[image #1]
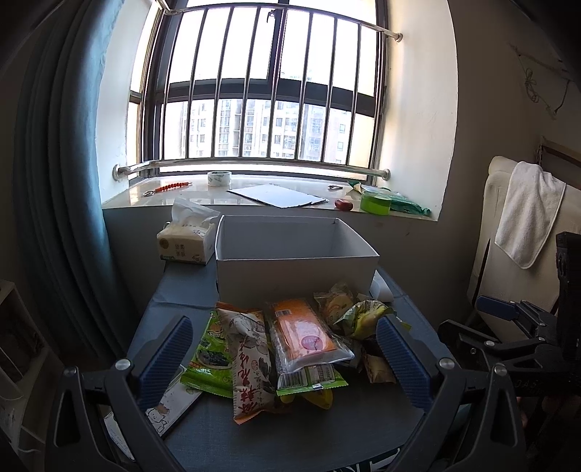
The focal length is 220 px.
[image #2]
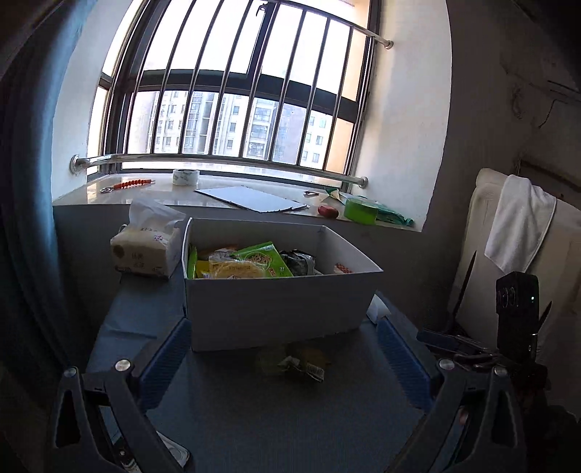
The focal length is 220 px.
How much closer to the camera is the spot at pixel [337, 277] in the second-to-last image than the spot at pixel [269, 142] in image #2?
472 millimetres
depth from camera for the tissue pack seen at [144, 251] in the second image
359 millimetres
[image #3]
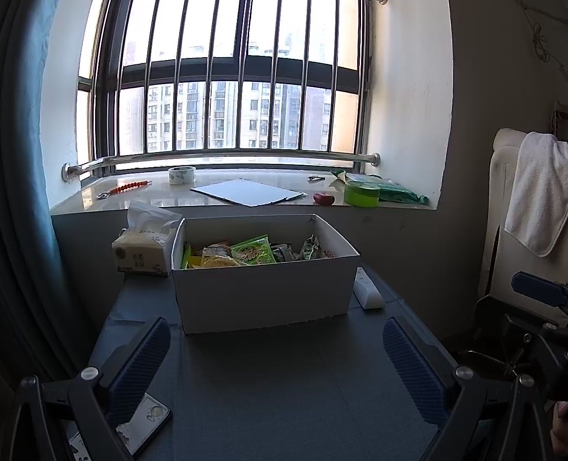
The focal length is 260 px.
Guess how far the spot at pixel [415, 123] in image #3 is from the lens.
817 millimetres
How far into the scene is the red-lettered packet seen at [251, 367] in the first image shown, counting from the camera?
234 millimetres
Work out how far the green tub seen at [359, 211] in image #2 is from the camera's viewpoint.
599 millimetres
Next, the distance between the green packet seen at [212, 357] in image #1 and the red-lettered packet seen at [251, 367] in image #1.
75 millimetres
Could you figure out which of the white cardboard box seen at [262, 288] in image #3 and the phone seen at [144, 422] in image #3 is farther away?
the white cardboard box
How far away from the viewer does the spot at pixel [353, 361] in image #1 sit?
266 millimetres
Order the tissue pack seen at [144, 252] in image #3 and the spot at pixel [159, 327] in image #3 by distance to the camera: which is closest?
the spot at pixel [159, 327] in image #3
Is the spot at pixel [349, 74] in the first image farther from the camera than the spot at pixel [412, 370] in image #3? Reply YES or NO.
YES
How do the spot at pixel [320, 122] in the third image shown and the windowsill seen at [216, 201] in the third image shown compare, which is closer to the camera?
the windowsill seen at [216, 201] in the third image shown
